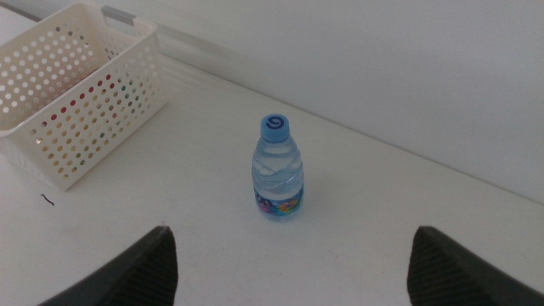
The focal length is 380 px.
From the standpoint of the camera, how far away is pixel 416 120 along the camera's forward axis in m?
0.55

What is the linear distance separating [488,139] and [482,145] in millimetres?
14

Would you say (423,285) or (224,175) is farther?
(224,175)

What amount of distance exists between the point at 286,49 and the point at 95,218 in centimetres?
37.2

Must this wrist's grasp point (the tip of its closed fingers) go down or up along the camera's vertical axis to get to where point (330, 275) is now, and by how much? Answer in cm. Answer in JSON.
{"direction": "down", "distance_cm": 11.5}

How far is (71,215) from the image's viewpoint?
53.8cm

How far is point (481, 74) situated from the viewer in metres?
0.46

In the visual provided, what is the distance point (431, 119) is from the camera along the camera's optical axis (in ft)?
1.77

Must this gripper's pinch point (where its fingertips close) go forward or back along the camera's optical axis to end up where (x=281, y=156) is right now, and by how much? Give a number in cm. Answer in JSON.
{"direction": "forward", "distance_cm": 31.1}

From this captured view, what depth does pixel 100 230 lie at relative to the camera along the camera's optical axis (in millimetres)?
520

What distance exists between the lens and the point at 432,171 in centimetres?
56.5

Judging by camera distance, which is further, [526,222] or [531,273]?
[526,222]

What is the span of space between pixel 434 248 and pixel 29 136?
0.50 metres

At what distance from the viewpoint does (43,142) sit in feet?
1.61

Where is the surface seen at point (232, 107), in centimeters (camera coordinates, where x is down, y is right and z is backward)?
(-8.4, -6.0, -67.7)

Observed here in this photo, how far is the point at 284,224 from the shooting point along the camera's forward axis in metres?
0.52

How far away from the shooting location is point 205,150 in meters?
0.61

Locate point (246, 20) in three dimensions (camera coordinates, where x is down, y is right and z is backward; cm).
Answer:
(-20.9, -3.2, -59.9)

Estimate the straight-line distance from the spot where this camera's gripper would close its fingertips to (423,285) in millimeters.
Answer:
38

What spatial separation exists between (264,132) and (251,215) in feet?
0.51

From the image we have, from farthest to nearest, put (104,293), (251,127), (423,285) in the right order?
(251,127) > (423,285) > (104,293)

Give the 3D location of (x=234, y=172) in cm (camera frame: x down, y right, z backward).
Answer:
(2.7, -4.9, -57.8)

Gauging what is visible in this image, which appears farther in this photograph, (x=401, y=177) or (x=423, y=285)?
(x=401, y=177)

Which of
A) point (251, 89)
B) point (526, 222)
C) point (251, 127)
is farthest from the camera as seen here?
point (251, 89)

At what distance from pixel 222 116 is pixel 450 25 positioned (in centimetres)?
37.2

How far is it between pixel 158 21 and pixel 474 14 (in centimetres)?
53.3

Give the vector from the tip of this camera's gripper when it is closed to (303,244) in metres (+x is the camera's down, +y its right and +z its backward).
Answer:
(0.083, 0.041, -0.377)
